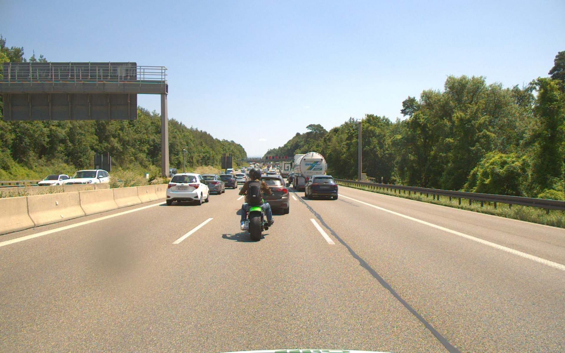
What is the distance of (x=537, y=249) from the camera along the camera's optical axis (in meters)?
10.1

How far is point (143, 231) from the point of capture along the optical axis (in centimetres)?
1241

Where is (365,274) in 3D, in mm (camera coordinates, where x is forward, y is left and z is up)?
(7343, -1205, -1489)

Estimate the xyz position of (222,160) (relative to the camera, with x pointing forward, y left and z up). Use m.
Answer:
(79.50, 10.72, 2.06)

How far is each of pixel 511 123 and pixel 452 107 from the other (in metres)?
6.49

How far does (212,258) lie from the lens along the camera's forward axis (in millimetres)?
8588

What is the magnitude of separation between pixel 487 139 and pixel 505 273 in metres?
44.5

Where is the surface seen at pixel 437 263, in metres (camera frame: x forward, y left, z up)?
(8.37, -2.65, -1.50)

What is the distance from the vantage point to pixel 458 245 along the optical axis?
10.6 meters

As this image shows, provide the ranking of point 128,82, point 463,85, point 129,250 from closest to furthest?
point 129,250
point 128,82
point 463,85

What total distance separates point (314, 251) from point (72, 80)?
100 feet

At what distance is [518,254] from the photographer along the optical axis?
30.7ft

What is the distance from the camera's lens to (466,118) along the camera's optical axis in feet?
157

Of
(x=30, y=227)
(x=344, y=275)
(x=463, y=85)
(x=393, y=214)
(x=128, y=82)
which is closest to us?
(x=344, y=275)

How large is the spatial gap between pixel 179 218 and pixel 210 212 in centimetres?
236

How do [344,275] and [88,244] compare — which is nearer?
[344,275]

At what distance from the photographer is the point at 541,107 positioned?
3625cm

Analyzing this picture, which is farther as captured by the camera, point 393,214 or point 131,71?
point 131,71

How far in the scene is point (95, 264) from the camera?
26.2 feet

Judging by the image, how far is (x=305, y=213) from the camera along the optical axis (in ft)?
60.8

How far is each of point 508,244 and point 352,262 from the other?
14.9 ft

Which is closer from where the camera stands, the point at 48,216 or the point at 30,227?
the point at 30,227

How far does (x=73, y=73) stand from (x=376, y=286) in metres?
32.3
